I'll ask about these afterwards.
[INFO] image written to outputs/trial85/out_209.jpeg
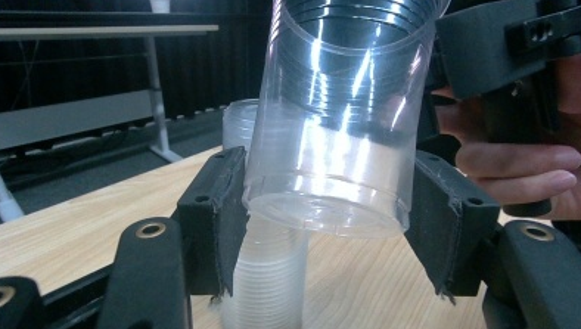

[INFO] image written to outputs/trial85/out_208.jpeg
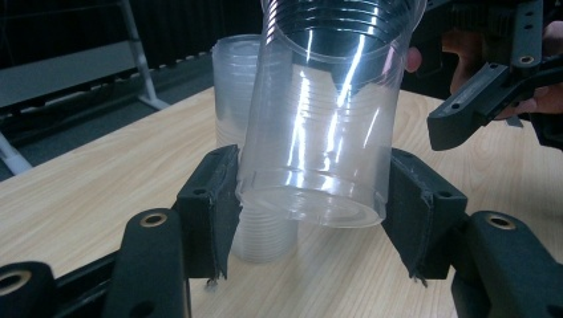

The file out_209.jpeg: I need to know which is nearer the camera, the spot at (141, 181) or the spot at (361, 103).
the spot at (361, 103)
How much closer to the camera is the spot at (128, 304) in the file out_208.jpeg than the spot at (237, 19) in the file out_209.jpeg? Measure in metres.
1.296 metres
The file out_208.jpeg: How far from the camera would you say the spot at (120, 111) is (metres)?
1.726 metres
